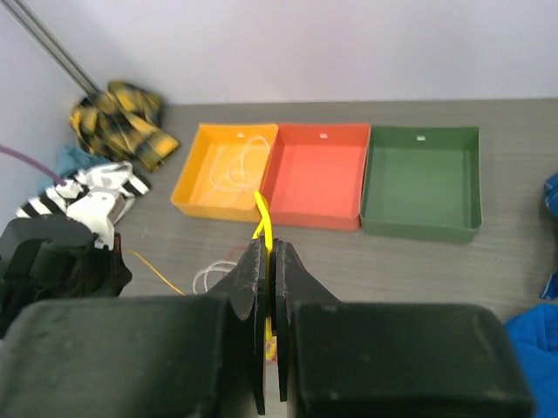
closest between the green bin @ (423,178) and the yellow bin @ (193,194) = green bin
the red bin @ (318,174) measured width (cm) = 19.0
